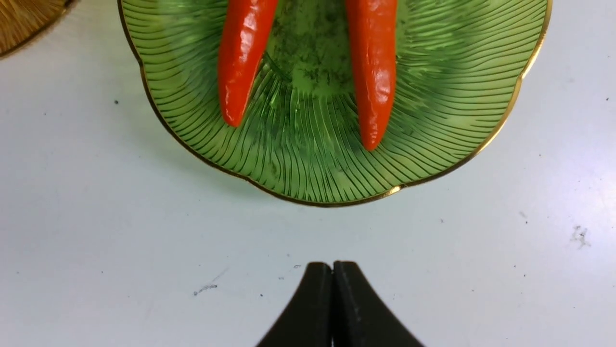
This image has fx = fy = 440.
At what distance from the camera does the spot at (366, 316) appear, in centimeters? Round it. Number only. 9
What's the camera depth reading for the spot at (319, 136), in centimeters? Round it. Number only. 29
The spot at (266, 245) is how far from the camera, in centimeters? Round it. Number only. 30
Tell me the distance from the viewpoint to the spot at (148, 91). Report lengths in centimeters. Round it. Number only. 26
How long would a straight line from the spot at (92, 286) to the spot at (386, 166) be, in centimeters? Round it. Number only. 22
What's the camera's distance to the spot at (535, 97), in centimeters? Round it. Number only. 30
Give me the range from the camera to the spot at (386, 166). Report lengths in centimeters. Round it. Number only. 28
